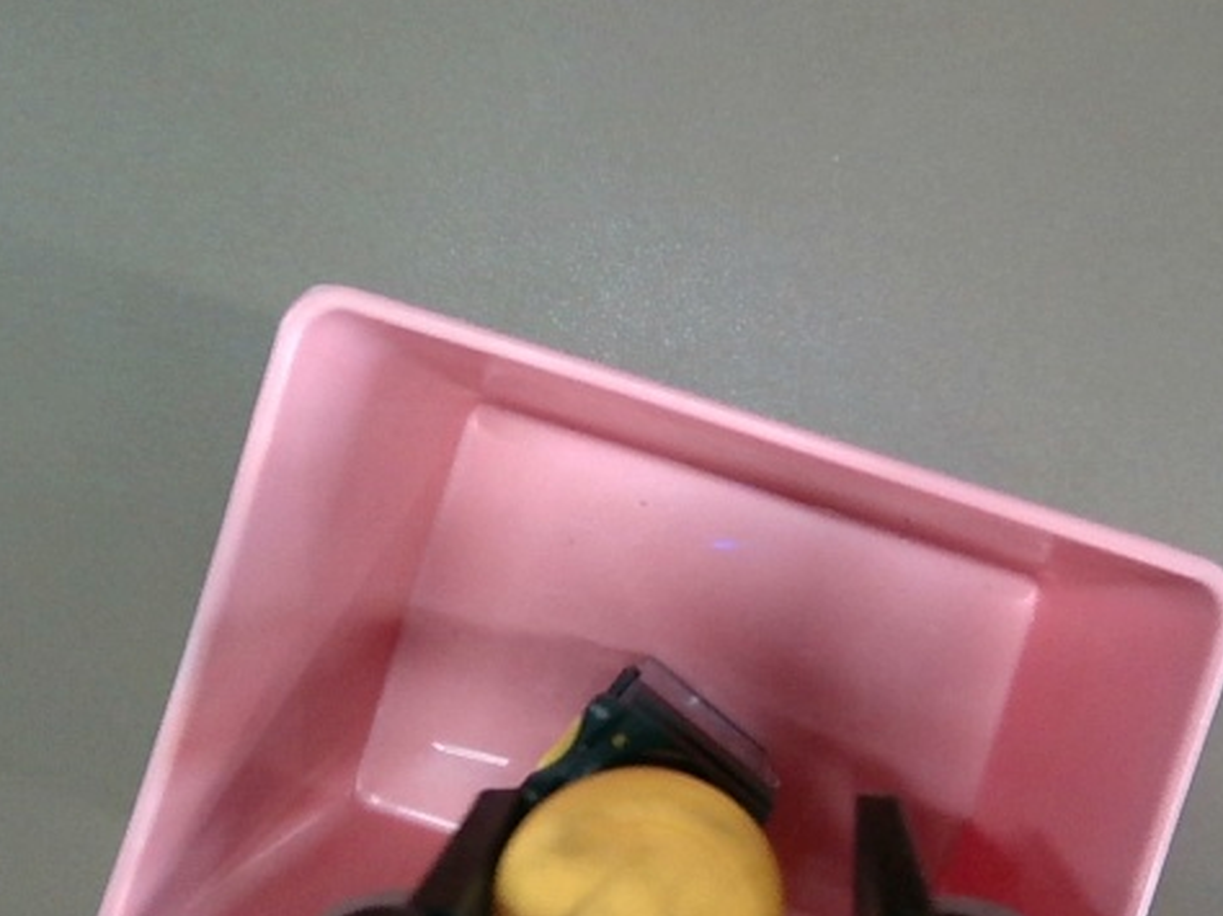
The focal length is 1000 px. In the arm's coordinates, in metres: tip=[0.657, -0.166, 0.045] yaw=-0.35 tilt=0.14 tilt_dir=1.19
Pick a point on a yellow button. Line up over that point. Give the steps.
Yellow button: at (641, 901)
Going straight down, the gripper lands at: (696, 849)
Offset right in the picture ≈ -0.006 m
Offset up in the picture ≈ 0.003 m
Picture right, in the arm's axes = (cos(yaw), sin(yaw)) = (cos(-0.35), sin(-0.35)) = (0.939, -0.343)
Picture up, in the arm's axes = (-sin(yaw), cos(yaw)) = (0.343, 0.939)
Move = offset right * picture right + offset up * picture up = -0.006 * (0.939, -0.343) + 0.003 * (0.343, 0.939) = (-0.005, 0.005) m
Target = tip + move = (0.657, -0.166) + (-0.005, 0.005) = (0.652, -0.161) m
Distance to move = sqrt((-0.005)^2 + 0.005^2) = 0.007 m
Lined up before moving (within 0.02 m)? 0.007 < 0.02, so yes
